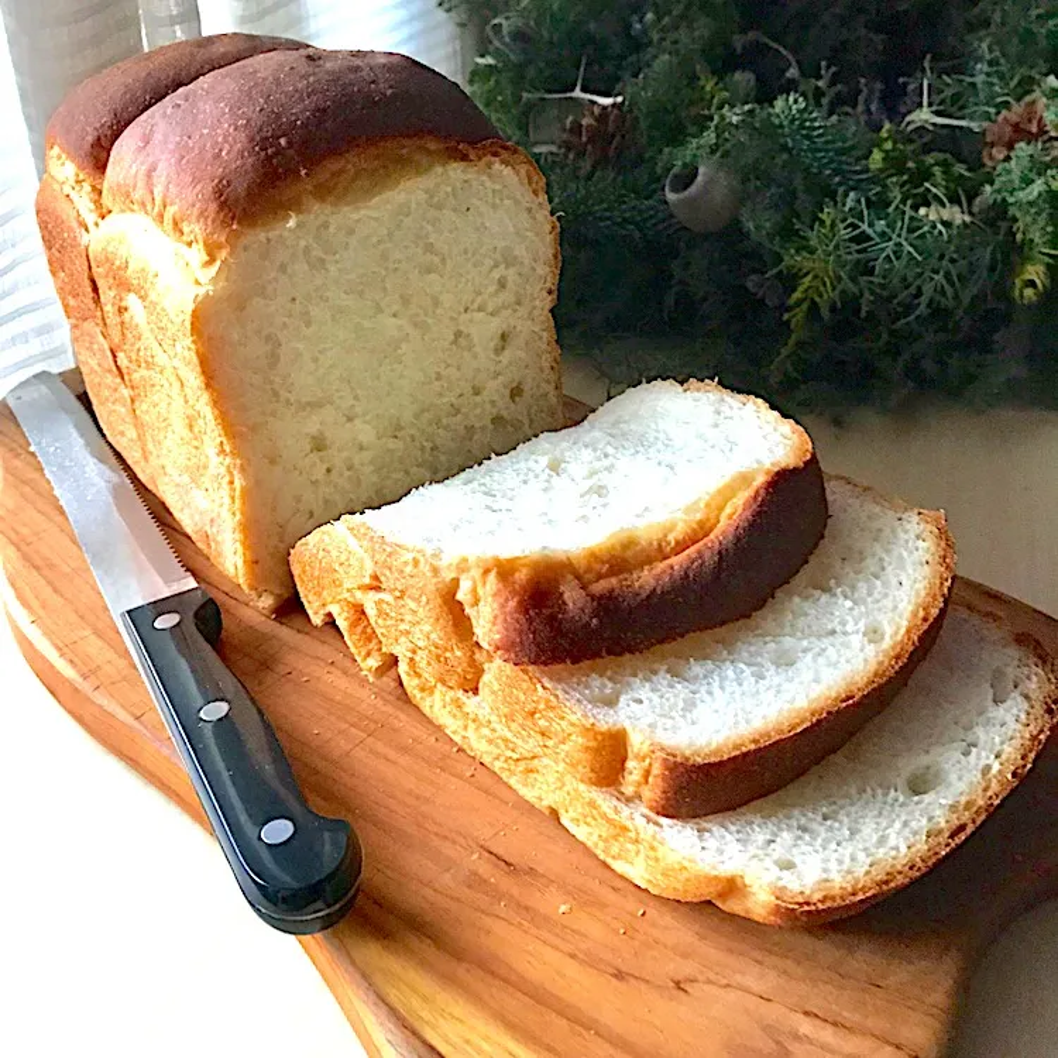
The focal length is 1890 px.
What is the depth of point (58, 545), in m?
0.65
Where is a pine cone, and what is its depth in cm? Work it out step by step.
Pixel: (596, 136)
Edges: (567, 157), (625, 113)
Size in the image = √((625 - 567)² + (157 - 113)²) = 73 px
Physical size ≈ 2.9 cm
Distance = focal length × physical size / size in the image = 1890 × 2.9 / 73 = 75.1 cm
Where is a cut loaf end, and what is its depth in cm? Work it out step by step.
Pixel: (296, 285)
Edges: (102, 74), (466, 463)
Size in the image = √((466 - 102)² + (463 - 74)²) = 533 px
Physical size ≈ 17.1 cm
Distance = focal length × physical size / size in the image = 1890 × 17.1 / 533 = 60.6 cm
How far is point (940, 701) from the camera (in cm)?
54.0
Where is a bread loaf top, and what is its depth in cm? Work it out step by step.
Pixel: (278, 136)
Edges: (106, 184), (456, 85)
Size in the image = √((456 - 106)² + (184 - 85)²) = 364 px
Physical size ≈ 11.1 cm
Distance = focal length × physical size / size in the image = 1890 × 11.1 / 364 = 57.6 cm
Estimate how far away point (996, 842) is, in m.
0.53
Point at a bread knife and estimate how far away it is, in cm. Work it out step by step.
Pixel: (193, 677)
Edges: (33, 377), (325, 927)
Size in the image = √((325 - 33)² + (927 - 377)²) = 623 px
Physical size ≈ 18.2 cm
Distance = focal length × physical size / size in the image = 1890 × 18.2 / 623 = 55.2 cm
